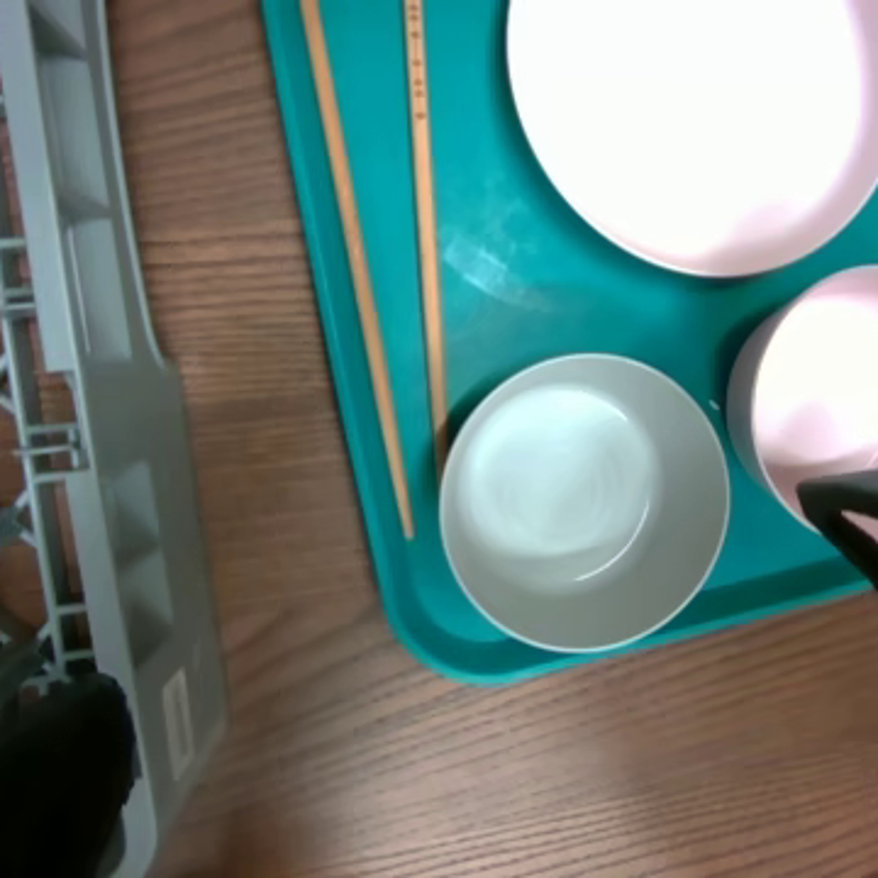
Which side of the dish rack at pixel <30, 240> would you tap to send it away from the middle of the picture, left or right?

Right.

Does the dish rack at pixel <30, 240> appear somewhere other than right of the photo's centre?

Yes.

